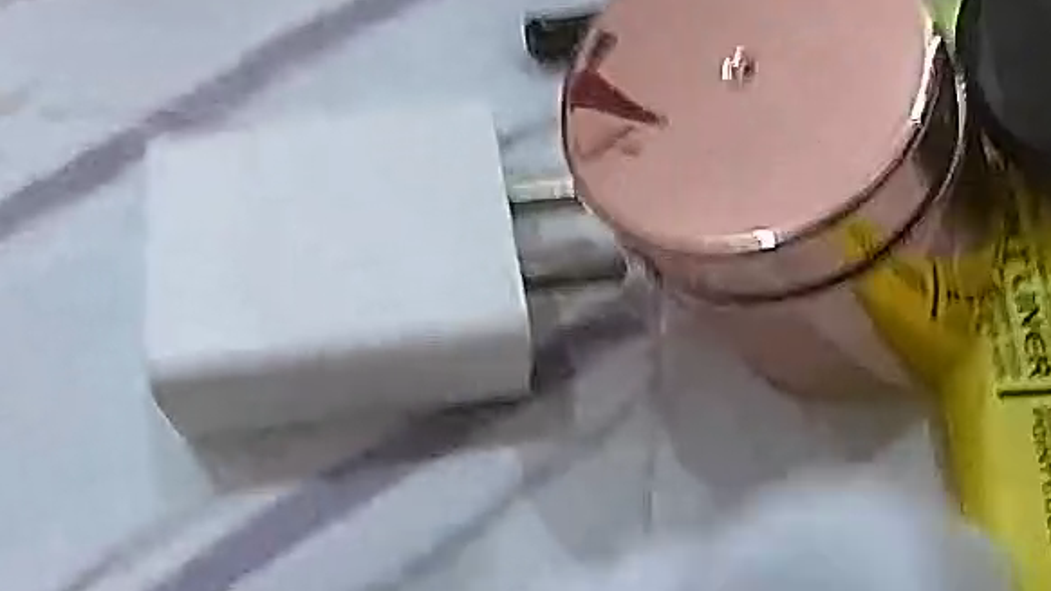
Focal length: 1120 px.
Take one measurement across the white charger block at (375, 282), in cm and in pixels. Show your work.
True size: about 4.3 cm
Edges: (346, 111), (400, 423)
Size in the image = sqrt((400 - 346)^2 + (423 - 111)^2) = 317 px
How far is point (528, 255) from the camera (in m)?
0.160
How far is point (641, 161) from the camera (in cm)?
12.2
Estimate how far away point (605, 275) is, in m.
0.160
